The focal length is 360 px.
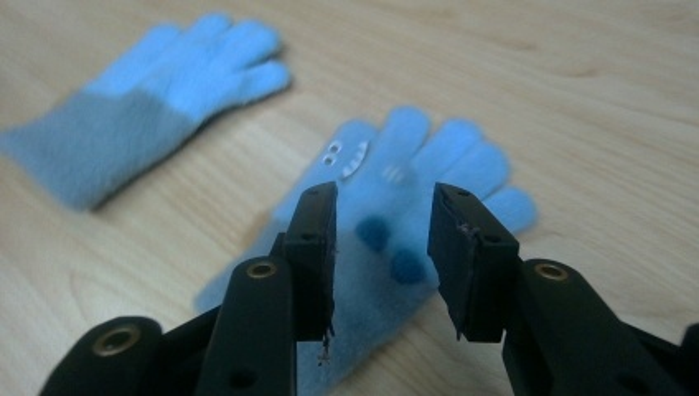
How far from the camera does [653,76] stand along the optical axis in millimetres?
182

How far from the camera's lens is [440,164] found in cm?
16.2

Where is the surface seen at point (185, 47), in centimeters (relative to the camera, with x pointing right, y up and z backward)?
(-8.5, 7.9, -18.6)

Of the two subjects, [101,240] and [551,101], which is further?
[551,101]

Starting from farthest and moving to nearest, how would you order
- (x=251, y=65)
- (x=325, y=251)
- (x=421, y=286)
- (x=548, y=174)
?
1. (x=251, y=65)
2. (x=548, y=174)
3. (x=421, y=286)
4. (x=325, y=251)

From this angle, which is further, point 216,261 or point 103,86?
point 103,86

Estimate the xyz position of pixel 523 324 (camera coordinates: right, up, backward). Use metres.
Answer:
(0.031, -0.023, -0.064)

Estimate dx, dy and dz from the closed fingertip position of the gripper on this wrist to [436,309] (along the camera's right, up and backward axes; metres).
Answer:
(0.024, -0.036, -0.023)

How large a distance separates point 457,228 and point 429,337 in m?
0.067

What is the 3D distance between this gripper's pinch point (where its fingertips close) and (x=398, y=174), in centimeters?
5.1

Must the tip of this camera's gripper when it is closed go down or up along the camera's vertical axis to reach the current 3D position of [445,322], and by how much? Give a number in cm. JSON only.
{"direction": "down", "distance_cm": 4.0}

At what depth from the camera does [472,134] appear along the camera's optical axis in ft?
0.553

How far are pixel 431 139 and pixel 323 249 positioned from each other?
110mm

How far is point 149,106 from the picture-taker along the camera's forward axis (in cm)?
16.3

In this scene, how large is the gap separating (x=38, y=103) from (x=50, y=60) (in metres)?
0.032

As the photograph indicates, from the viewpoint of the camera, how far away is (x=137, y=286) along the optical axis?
143 mm

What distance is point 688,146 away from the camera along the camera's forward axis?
0.539 feet

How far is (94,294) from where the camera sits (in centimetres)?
14.3

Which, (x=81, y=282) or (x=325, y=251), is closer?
(x=325, y=251)

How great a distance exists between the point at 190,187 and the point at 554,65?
0.194m

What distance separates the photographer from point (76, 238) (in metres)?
0.154

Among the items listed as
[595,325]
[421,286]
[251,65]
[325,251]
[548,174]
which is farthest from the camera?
[251,65]

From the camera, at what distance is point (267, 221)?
0.154 metres

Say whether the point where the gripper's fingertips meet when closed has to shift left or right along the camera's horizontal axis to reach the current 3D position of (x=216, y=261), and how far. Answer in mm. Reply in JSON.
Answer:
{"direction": "left", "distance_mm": 63}

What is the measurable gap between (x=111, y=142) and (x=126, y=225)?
0.037 meters

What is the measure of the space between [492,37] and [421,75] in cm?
5.0

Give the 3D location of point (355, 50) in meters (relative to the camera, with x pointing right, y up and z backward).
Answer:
(0.003, 0.081, -0.197)
